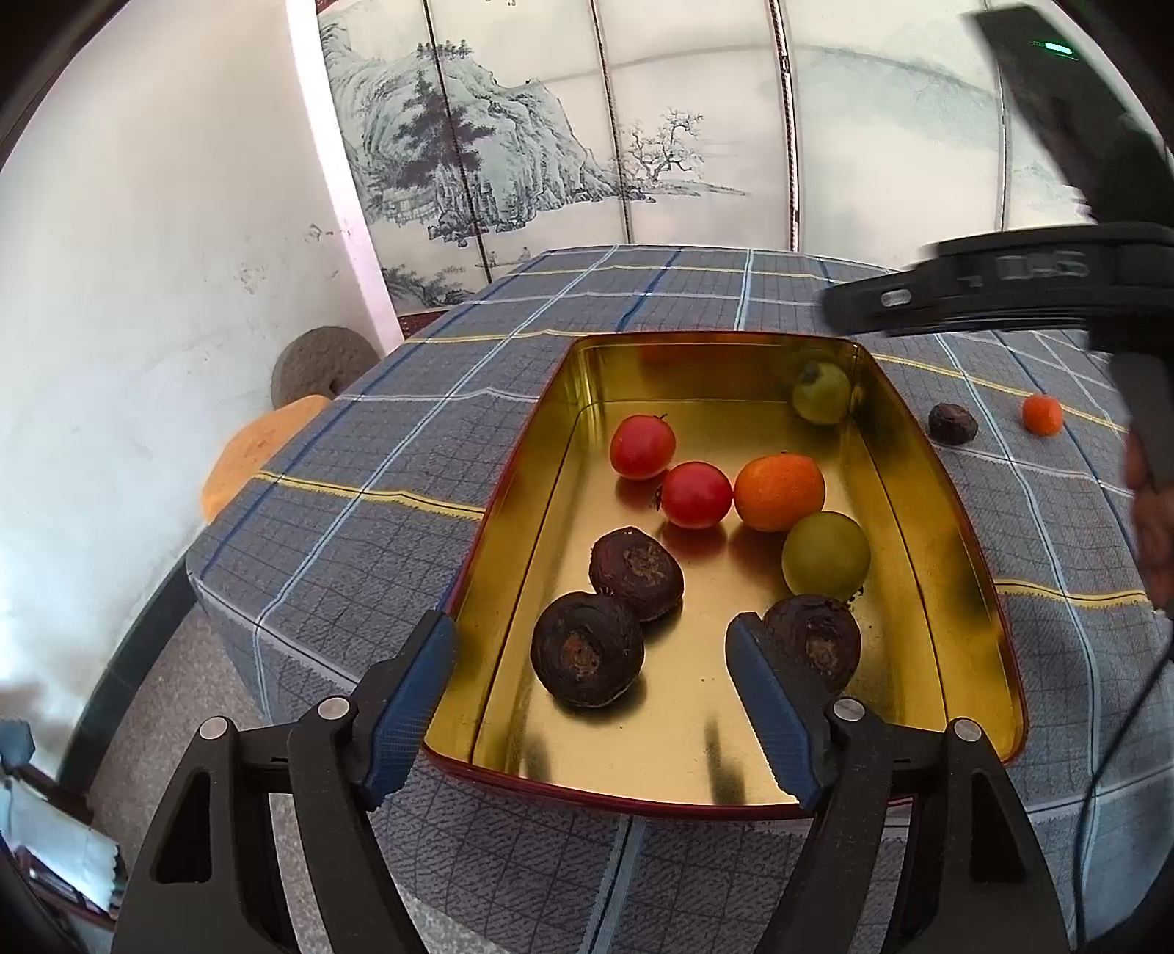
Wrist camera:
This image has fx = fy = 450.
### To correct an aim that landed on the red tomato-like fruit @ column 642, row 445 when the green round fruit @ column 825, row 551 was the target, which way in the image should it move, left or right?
right

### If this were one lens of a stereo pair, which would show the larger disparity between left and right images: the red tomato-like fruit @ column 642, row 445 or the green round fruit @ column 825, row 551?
the green round fruit

